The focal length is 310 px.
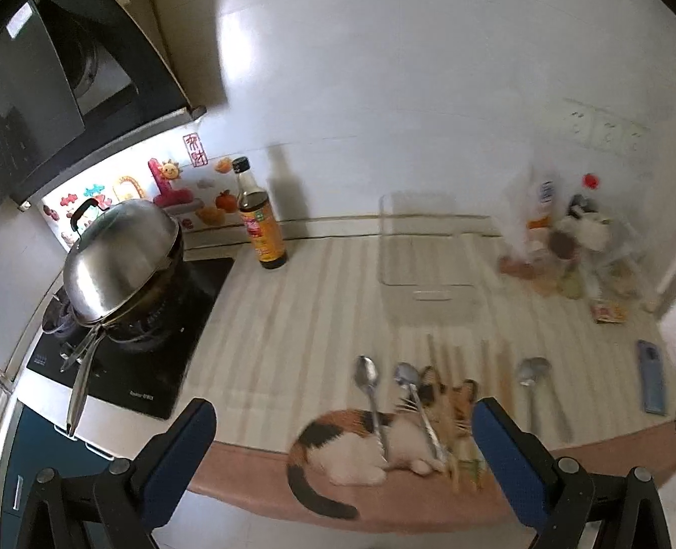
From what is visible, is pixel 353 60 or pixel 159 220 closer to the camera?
pixel 353 60

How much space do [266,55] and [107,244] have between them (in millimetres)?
411

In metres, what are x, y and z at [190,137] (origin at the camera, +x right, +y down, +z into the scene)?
(-0.283, -0.272, 0.504)

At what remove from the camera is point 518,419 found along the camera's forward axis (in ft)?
1.106

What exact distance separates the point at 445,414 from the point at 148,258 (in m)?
0.544

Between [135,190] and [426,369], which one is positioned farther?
[135,190]

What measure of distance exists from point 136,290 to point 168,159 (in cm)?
28.0

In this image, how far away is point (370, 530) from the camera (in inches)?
10.66

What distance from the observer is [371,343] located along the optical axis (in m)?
0.469

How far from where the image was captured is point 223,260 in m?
0.671

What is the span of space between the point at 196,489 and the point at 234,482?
66 millimetres

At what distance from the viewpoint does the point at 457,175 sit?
0.522m

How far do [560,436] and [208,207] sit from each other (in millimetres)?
775

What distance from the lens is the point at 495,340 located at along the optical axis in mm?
435

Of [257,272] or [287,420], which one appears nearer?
[287,420]

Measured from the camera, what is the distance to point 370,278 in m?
0.569

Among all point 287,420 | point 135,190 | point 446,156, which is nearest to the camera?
point 287,420

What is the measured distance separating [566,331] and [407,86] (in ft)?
1.596

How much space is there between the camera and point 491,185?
20.53 inches

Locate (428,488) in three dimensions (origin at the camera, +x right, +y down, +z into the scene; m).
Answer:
(0.109, 0.257, 0.294)

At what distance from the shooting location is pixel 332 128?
48.9 cm

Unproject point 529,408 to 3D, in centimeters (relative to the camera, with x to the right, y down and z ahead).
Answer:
(27.4, 18.3, 34.4)

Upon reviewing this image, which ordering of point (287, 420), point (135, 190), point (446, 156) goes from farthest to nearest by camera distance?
point (135, 190), point (446, 156), point (287, 420)
